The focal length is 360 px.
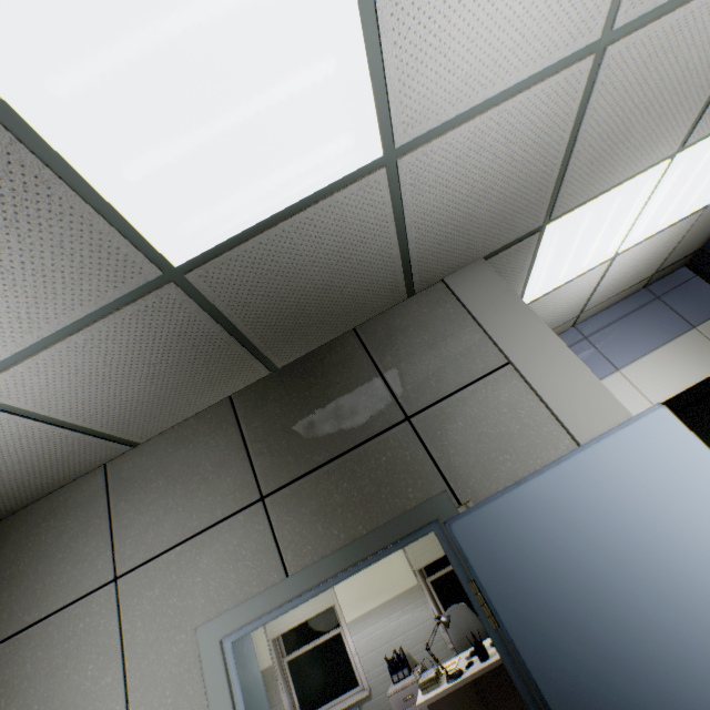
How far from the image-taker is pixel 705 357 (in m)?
3.87

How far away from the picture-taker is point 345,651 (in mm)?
5750

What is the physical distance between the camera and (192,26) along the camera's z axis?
2.99 ft

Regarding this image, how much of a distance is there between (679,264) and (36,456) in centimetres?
628

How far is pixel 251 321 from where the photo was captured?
6.04 ft

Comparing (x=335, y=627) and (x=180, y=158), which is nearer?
(x=180, y=158)

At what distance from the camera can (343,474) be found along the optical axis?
75.9 inches

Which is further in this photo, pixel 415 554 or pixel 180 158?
pixel 415 554

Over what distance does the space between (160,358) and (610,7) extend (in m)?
2.42

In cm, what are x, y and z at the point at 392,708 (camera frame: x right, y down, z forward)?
(55, 521, 523)

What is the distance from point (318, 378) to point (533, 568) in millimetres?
1422

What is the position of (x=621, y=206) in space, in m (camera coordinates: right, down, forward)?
(1.94, -1.08, 2.58)

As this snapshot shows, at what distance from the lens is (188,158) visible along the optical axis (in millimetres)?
1137

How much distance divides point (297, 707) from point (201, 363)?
6.58 meters

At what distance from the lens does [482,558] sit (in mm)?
1527

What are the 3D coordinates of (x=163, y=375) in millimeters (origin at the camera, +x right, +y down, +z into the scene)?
(-1010, 108, 1873)

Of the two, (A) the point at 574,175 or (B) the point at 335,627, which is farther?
(B) the point at 335,627

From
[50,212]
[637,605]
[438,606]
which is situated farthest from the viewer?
[438,606]

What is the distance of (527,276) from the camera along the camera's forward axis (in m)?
2.82

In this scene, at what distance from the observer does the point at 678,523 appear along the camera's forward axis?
138cm

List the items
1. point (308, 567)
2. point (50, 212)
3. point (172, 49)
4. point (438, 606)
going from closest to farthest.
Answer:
1. point (172, 49)
2. point (50, 212)
3. point (308, 567)
4. point (438, 606)

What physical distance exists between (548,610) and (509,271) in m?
2.05

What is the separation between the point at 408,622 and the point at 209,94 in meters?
6.91
